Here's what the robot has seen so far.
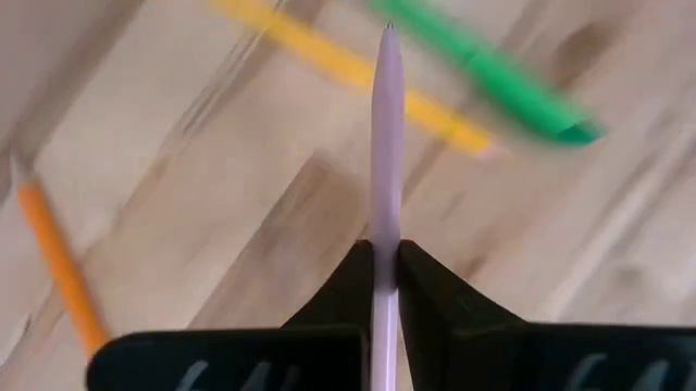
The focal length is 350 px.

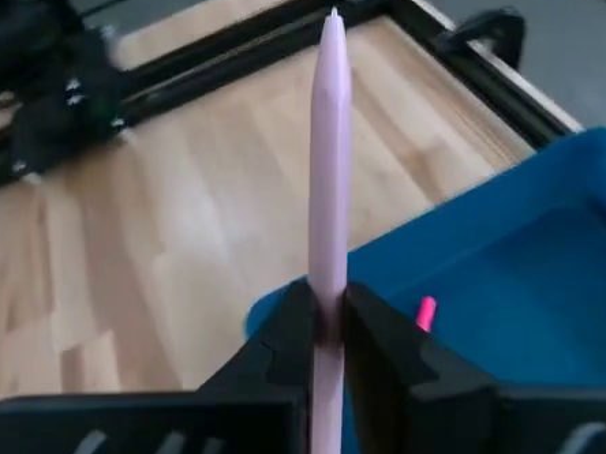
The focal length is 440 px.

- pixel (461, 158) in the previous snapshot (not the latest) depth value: 5.9 inches
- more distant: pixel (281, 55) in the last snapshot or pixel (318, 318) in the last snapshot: Pixel (281, 55) in the last snapshot
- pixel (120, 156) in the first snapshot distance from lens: 5.6 inches
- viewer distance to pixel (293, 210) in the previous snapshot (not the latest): 5.8 inches
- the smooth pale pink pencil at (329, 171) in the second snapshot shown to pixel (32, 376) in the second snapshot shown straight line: 13.2 inches
